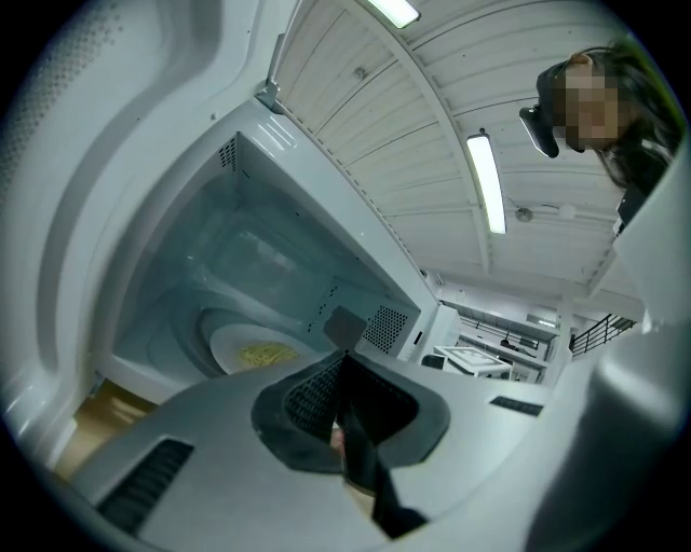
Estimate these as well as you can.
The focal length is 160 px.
**Question:** Tell me the distance between the camera and the spot at (424, 211). [metres] Just the number.
**Answer:** 2.04

**Question:** Between the spot at (493, 334) and the spot at (421, 386), which is nearer the lens?
**Answer:** spot at (421, 386)

**Question:** What's the as-the-crow-flies distance from the spot at (338, 125) to the spot at (493, 334) (metres)? Just the number.
**Answer:** 3.20

**Question:** What's the length of the vector from the spot at (412, 185) to the spot at (488, 262) (metres)? Just the number.
**Answer:** 1.49

**Question:** I need to know if the spot at (450, 260) is closer than 4 metres to the camera. Write 1 for yes and 0 for no.
**Answer:** 1

